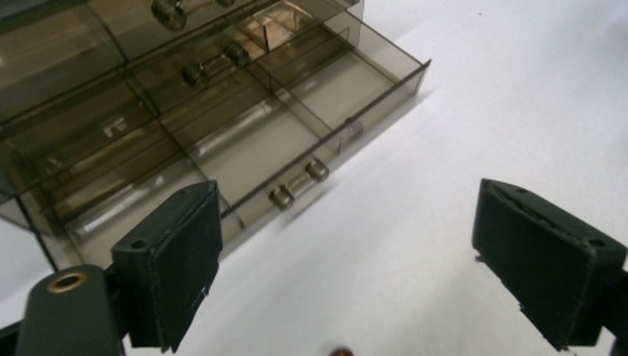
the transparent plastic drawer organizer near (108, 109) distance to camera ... 14.6 cm
